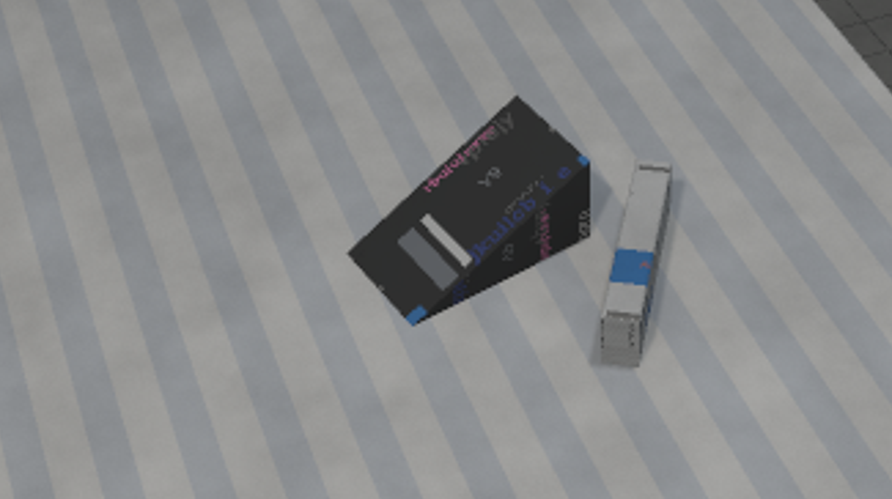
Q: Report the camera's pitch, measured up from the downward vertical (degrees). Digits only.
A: 46
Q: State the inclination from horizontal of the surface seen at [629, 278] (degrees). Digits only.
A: 1
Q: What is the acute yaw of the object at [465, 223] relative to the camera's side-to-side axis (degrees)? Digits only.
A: 33
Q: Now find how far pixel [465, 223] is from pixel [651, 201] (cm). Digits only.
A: 7.9
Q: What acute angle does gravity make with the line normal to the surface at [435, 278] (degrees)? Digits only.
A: 26
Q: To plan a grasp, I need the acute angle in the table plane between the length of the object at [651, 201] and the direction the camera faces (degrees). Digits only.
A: 15
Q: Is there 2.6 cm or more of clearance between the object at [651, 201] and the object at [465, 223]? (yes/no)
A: no
